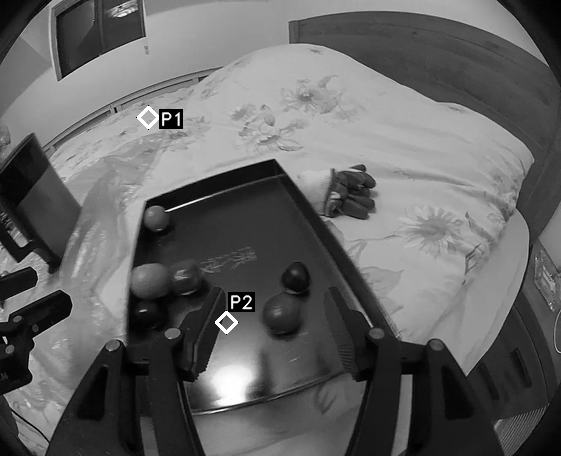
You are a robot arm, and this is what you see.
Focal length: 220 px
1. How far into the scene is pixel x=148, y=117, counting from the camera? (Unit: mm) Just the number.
747
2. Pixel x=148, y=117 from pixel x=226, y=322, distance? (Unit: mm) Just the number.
984
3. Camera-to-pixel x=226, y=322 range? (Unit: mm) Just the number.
186
